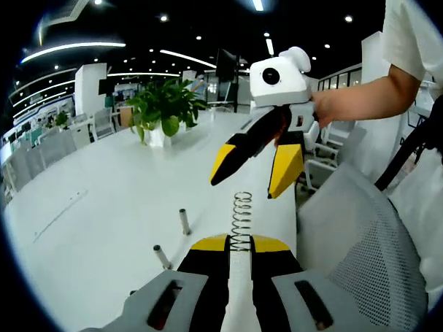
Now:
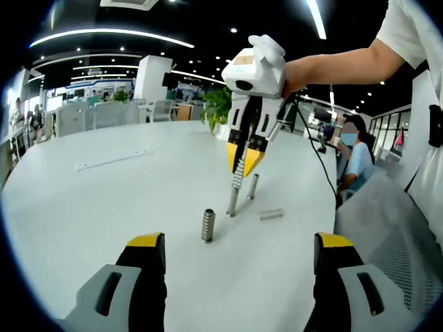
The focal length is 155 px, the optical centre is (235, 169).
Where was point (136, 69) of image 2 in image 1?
[73, 83]
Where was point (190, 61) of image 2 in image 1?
[125, 60]
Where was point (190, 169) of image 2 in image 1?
[122, 205]
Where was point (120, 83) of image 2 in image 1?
[62, 102]
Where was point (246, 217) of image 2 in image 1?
hidden
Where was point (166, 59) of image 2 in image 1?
[99, 65]
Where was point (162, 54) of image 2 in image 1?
[95, 60]
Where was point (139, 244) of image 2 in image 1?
on the gripper
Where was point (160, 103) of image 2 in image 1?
[99, 114]
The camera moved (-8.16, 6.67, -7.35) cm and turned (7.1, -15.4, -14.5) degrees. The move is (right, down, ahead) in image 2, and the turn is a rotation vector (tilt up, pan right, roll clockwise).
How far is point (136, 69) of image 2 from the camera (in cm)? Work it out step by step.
Same point in image 1: (73, 83)
Lens distortion: too large to triangulate
Depth ≈ 433.3 cm
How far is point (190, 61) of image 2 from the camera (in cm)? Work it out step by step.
Same point in image 1: (125, 60)
Lens distortion: too large to triangulate
Depth ≈ 498.3 cm
